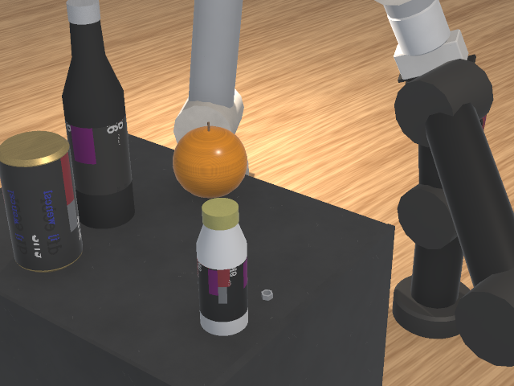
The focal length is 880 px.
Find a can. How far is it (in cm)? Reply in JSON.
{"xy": [40, 200], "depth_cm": 79.9}
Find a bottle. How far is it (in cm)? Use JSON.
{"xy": [96, 124], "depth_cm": 84.8}
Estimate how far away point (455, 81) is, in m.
0.988
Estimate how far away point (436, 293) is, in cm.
111.3
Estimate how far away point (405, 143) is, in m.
1.595
